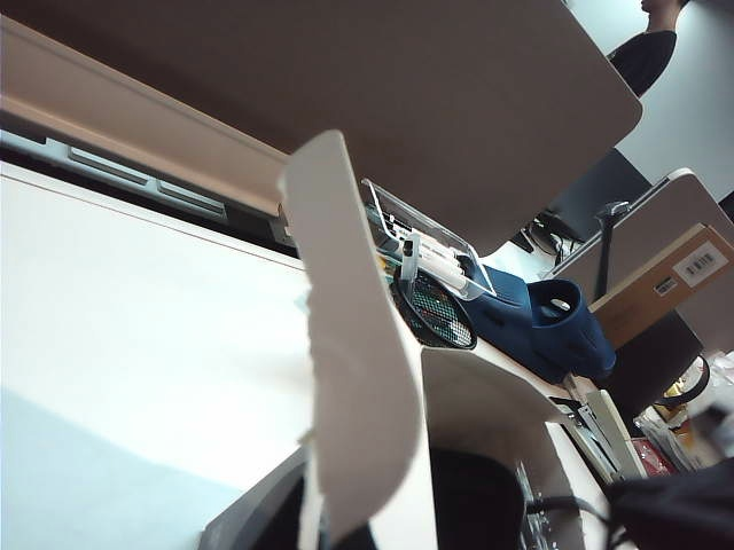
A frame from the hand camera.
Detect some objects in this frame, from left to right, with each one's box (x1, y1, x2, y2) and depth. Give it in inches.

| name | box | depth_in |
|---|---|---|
| gray partition panel | [3, 0, 641, 254] | 24.9 |
| black office chair | [228, 449, 525, 550] | 8.7 |
| gray partition panel | [552, 168, 734, 352] | 36.2 |
| cardboard box | [589, 223, 734, 348] | 29.7 |

